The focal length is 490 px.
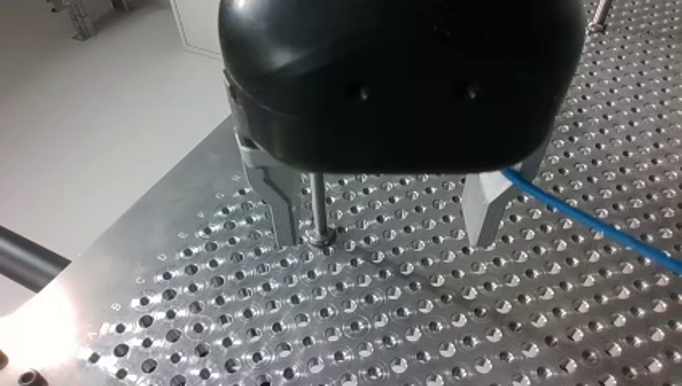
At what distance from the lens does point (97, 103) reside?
1576 mm

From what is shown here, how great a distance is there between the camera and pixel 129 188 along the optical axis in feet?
4.36

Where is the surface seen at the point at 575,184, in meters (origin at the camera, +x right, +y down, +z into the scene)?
(0.166, -0.017, 0.356)

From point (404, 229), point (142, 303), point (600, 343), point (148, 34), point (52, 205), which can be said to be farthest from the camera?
point (148, 34)

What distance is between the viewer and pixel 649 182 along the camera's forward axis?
35.3 cm

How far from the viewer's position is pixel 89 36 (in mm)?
1851

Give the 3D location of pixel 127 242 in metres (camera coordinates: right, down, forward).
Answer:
(-0.144, 0.022, 0.323)

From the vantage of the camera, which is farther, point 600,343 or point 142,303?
point 142,303

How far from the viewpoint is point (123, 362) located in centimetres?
26.8

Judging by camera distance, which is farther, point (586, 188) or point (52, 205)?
point (52, 205)

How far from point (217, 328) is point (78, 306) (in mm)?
87

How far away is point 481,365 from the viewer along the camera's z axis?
26.4 centimetres

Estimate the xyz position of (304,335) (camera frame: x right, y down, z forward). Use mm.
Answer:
(-24, 72, 277)

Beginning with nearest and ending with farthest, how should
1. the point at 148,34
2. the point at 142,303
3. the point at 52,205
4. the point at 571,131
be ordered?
the point at 142,303
the point at 571,131
the point at 52,205
the point at 148,34

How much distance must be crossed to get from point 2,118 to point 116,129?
38.9cm

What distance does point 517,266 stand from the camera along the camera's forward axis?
0.31 meters

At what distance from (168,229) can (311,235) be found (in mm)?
98

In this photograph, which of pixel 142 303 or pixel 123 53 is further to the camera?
pixel 123 53

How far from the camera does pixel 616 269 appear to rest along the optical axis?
303 millimetres

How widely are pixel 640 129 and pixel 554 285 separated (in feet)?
0.60

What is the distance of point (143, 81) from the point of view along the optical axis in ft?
5.41

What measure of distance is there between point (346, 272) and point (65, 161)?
137.1cm

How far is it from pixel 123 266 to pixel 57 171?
126.6cm
